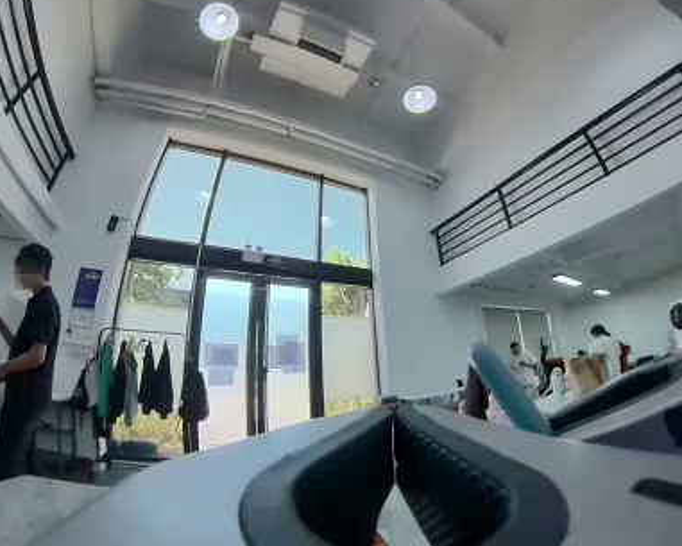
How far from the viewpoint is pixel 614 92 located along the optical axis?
6.280ft

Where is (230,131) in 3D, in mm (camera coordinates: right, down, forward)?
(-1775, -2178, 3920)

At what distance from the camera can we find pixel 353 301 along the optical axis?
13.504 feet

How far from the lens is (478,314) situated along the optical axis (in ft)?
15.561

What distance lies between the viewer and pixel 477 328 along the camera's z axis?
460.8 cm

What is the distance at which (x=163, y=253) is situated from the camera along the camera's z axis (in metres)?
3.296

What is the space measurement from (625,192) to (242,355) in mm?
4920

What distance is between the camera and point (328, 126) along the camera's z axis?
4.505m

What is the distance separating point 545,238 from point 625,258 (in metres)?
2.601

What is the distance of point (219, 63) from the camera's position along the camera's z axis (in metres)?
3.252

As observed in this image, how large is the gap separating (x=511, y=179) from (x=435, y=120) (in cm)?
232.4

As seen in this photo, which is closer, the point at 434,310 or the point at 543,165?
the point at 543,165

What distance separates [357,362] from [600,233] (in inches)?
156.18

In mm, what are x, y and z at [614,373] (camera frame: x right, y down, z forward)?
(3575, 1351, 2320)

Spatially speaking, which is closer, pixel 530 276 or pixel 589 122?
pixel 589 122

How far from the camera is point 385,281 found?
4139 millimetres

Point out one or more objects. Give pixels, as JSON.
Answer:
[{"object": "knife", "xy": [507, 389]}]
